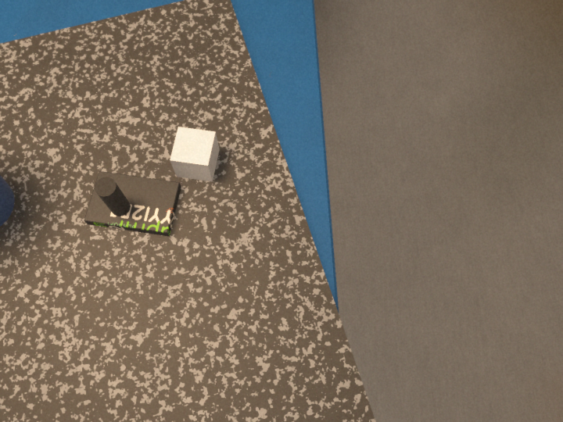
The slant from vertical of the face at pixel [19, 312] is 90 degrees.
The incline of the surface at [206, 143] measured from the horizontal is 0 degrees.
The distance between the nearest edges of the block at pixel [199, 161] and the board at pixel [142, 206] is 8 millimeters.
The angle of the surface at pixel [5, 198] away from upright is 6 degrees.
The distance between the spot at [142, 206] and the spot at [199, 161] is 56 millimeters.
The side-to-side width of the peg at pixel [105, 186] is 15 millimeters.
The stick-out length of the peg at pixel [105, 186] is 39 millimeters.
